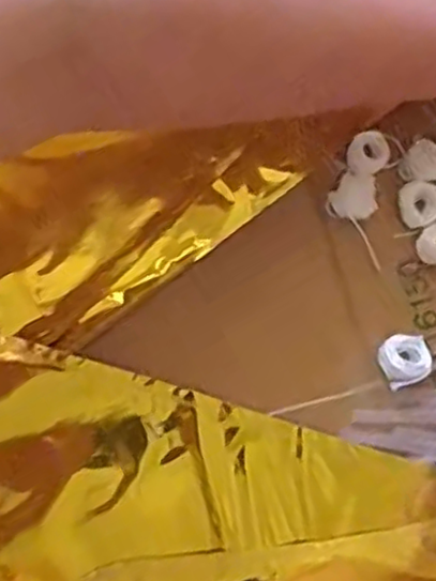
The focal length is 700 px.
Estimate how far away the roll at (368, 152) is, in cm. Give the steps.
Endpoints: (345, 153), (391, 153)
Actual size ≈ 2.3 cm
Size in pixels = 391 - 345 = 46 px
Distance from the camera = focal length * actual size / size in pixels = 700 * 2.3 / 46 = 35.0 cm
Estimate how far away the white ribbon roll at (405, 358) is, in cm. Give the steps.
Endpoints: (392, 334), (417, 384)
Actual size ≈ 2.6 cm
Size in pixels = sqrt((417 - 392)^2 + (384 - 334)^2) = 56 px
Distance from the camera = focal length * actual size / size in pixels = 700 * 2.6 / 56 = 32.5 cm
